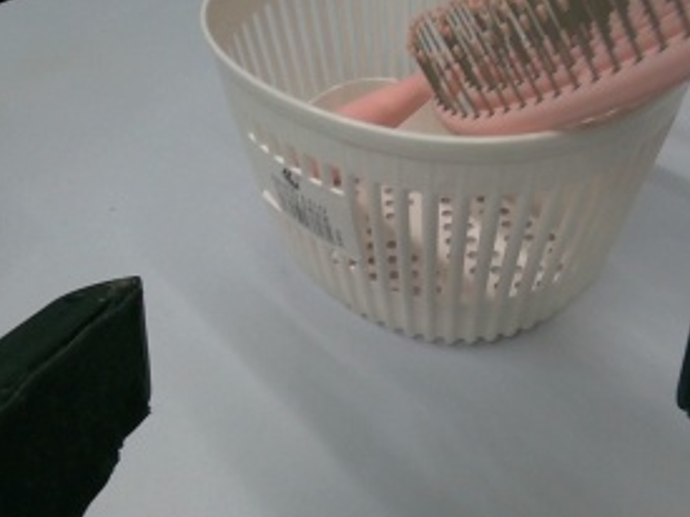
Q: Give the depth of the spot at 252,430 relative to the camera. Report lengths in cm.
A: 19.5 cm
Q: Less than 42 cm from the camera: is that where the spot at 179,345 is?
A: yes
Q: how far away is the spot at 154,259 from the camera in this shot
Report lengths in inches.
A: 10.0 in
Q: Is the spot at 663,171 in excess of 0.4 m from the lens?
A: no
